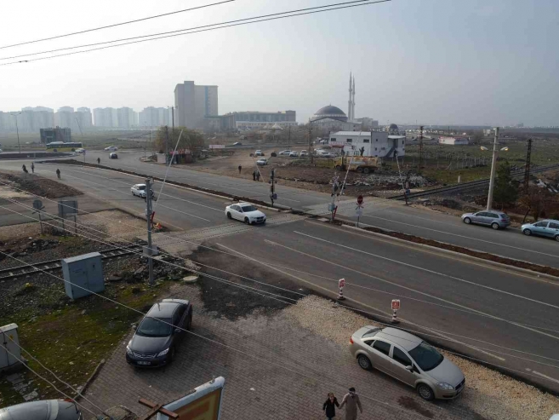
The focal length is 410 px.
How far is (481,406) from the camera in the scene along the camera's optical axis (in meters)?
9.85

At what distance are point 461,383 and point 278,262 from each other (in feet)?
35.2

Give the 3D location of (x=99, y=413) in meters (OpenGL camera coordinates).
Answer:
(-4.23, -4.77, -9.71)

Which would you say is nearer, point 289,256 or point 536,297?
point 536,297

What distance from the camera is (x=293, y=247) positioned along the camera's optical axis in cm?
2213

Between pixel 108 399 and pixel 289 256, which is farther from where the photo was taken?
pixel 289 256

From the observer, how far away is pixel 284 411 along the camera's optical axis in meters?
9.73

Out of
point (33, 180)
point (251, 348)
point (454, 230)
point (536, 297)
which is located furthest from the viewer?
point (33, 180)

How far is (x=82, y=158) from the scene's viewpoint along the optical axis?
3101 inches

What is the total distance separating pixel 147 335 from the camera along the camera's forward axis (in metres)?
12.0

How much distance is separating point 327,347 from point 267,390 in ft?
8.99

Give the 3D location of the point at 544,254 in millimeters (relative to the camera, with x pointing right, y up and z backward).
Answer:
(14203, -2376, -21873)

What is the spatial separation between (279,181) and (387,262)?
94.5 ft

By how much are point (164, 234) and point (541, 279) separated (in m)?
19.5

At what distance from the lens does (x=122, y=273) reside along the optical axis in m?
18.1

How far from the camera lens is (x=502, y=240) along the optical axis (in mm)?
24478

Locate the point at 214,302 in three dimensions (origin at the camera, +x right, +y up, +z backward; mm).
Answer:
(-2437, -3496, -15526)

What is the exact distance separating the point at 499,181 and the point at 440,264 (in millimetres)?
20010

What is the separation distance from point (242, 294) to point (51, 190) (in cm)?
3070

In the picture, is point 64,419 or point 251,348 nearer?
point 64,419

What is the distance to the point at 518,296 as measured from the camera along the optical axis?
16.0m

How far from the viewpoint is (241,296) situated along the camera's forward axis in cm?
1599

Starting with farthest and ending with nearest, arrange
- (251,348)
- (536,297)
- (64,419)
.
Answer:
1. (536,297)
2. (251,348)
3. (64,419)
